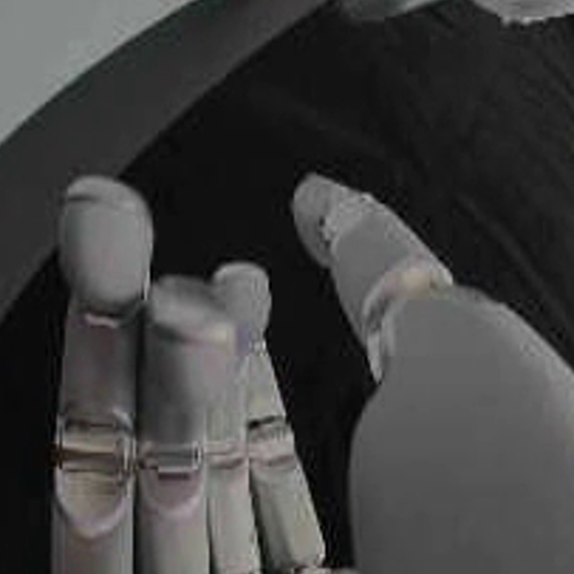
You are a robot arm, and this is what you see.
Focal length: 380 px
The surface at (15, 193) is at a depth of 0.245 meters.
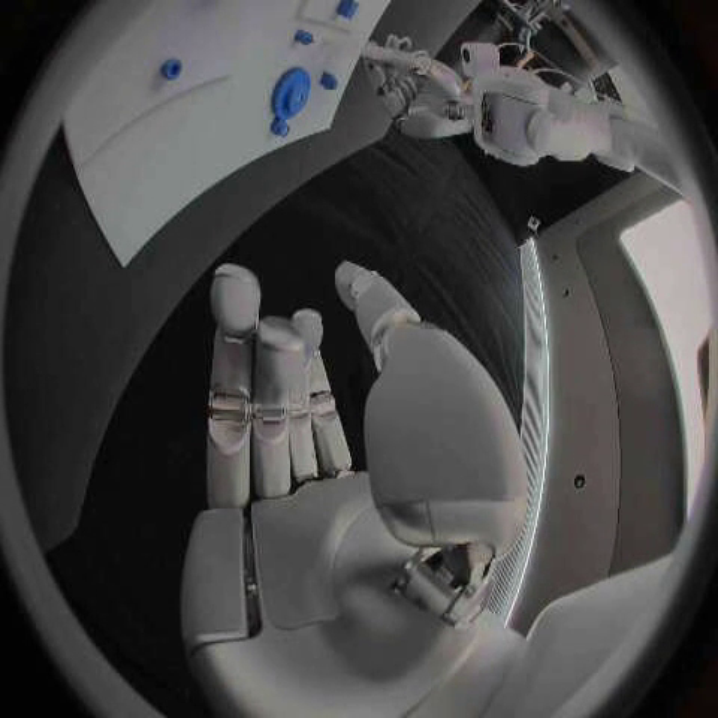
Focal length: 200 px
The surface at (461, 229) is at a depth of 1.380 meters.
